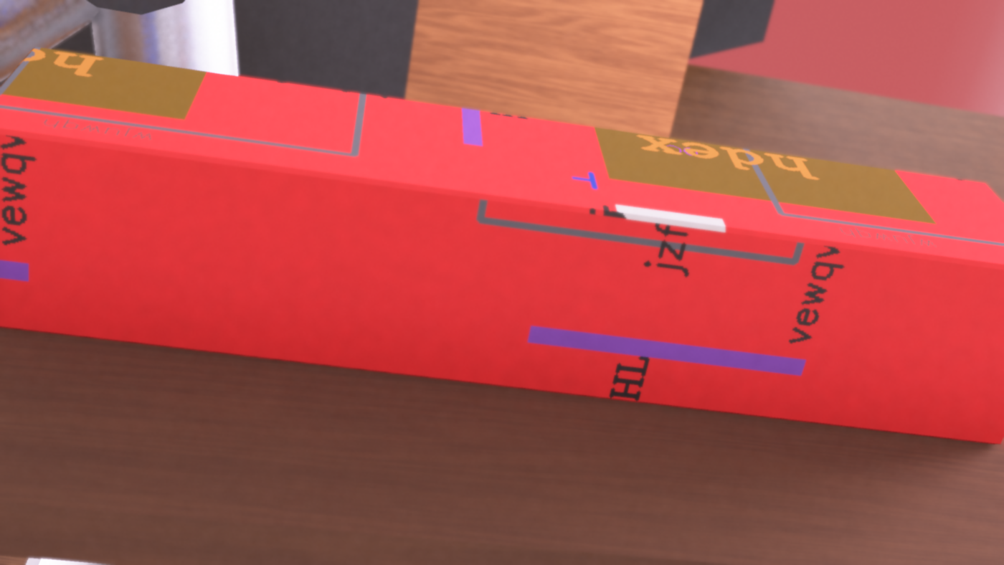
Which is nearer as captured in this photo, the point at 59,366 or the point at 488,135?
the point at 59,366

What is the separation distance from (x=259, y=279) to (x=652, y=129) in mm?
1654

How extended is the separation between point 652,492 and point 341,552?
0.190 ft

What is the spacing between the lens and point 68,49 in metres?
2.960

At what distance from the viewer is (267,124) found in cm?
24.6

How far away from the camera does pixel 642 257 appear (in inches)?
9.51

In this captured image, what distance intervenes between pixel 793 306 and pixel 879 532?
45mm

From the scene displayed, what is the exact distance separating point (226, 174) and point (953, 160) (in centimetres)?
466.6

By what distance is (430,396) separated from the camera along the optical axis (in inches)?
9.75

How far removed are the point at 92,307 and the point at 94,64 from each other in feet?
0.168

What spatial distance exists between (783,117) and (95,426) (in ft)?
15.177

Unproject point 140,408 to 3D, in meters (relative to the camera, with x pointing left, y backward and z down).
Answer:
(0.064, -0.229, 0.022)

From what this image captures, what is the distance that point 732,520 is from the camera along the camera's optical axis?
0.229 meters

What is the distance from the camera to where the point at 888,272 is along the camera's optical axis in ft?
0.806

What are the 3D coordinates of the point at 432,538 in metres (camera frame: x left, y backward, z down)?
(0.011, -0.211, 0.042)

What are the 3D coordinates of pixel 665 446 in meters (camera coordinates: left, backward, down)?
(-0.031, -0.246, 0.031)

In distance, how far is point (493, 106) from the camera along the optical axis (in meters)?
1.843

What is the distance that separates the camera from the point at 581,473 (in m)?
0.234

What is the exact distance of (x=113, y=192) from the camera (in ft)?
0.756
